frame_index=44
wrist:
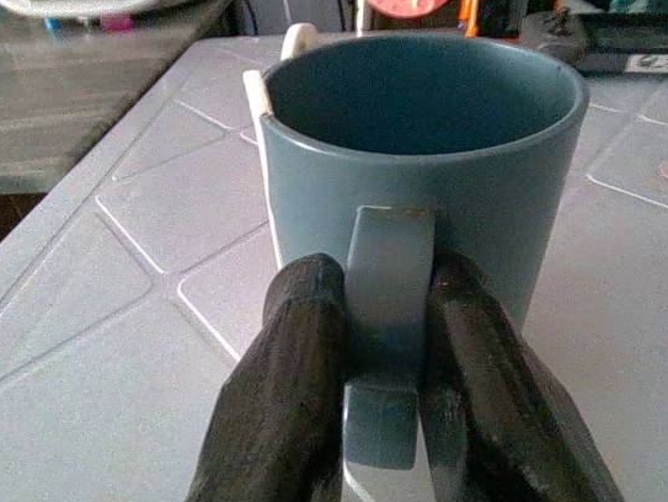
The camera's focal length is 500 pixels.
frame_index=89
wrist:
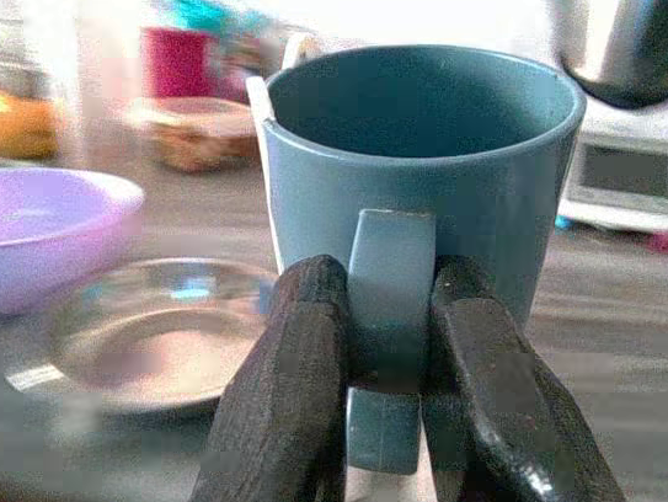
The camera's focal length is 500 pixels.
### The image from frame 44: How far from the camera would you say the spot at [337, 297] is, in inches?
3.1 inches.

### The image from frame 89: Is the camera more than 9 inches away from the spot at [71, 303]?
Yes.

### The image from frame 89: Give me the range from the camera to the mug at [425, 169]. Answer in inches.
3.4 inches.

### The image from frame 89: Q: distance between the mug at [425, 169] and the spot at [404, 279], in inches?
0.8 inches.

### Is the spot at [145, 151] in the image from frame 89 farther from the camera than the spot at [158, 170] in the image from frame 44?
Yes.

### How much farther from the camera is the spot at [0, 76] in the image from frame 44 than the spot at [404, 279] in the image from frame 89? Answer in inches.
15.7 inches.

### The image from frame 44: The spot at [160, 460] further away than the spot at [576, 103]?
Yes.

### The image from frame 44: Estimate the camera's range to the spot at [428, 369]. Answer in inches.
3.1 inches.

